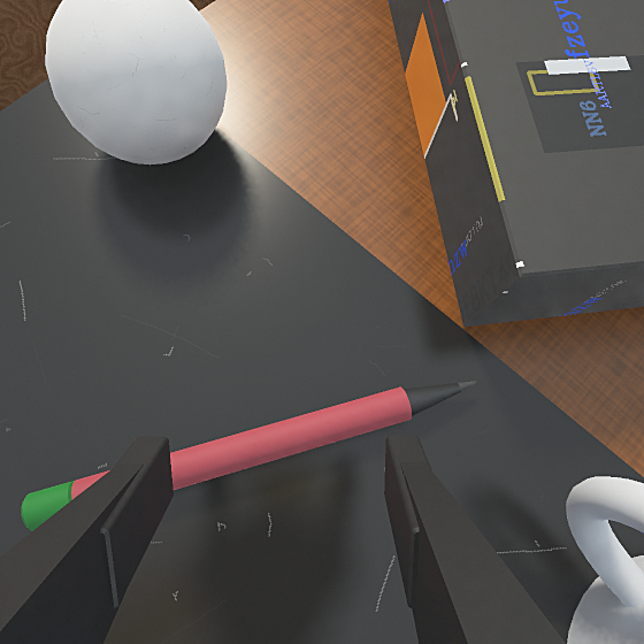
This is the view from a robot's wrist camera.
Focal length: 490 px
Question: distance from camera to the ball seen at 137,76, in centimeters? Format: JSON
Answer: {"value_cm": 14.1}

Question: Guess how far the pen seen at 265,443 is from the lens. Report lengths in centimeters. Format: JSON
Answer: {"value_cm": 14.8}

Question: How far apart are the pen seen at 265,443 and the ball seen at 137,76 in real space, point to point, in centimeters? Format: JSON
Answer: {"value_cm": 11.4}

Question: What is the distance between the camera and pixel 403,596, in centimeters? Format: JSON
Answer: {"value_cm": 14.7}

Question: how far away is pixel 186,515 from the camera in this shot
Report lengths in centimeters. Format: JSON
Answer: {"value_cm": 15.0}

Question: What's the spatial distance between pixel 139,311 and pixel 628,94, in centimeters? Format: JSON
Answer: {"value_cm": 17.4}

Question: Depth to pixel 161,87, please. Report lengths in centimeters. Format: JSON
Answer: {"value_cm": 14.4}

